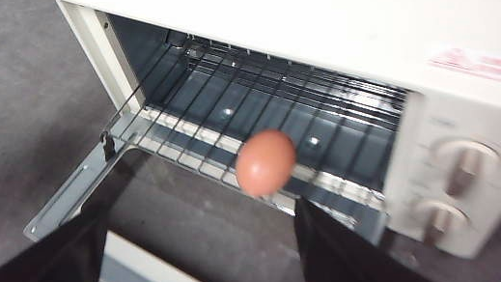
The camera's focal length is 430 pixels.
end effector advance needed to reach the egg = 19.9cm
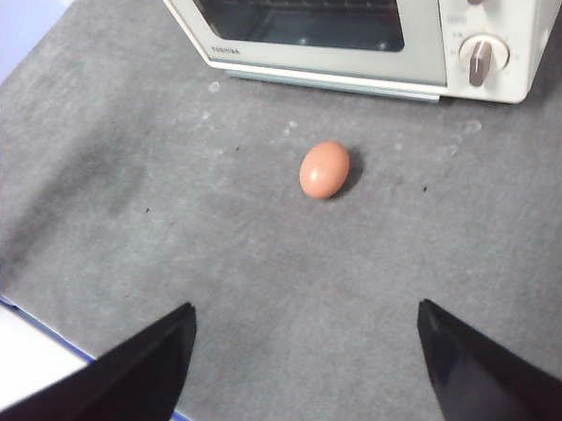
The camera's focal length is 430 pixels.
end effector advance needed to reach the egg = 27.0cm
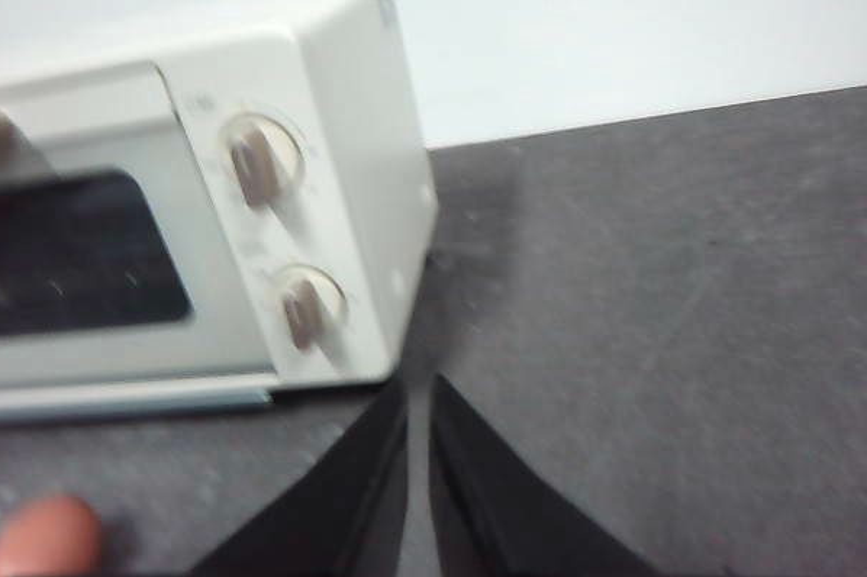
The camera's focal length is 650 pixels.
end effector advance needed to reach the egg = 11.2cm
